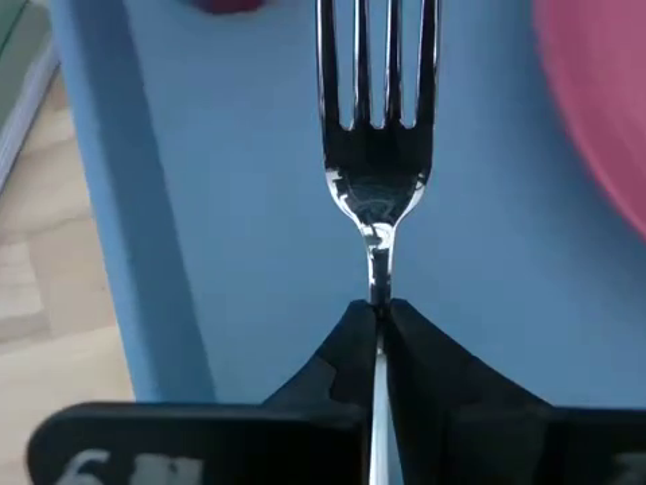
Query: Looking at this photo, what's the depth of the spot at pixel x=341, y=251? Tell me briefly.
Result: Depth: 18.3 cm.
Query: Which of the fork at x=374, y=160 and the spot at pixel x=236, y=251 is at the front, depth-wise? Tell me briefly.
Result: The fork at x=374, y=160, it seems.
Query: From the camera's point of view, which is nearer: the spot at pixel x=162, y=77 or the spot at pixel x=396, y=326? Answer in a sentence.
Result: The spot at pixel x=396, y=326 is closest.
Query: If you stretched a string from the spot at pixel x=396, y=326 straight to the fork at x=374, y=160, how long would it be? Tell me briefly.
Result: approx 4.2 cm
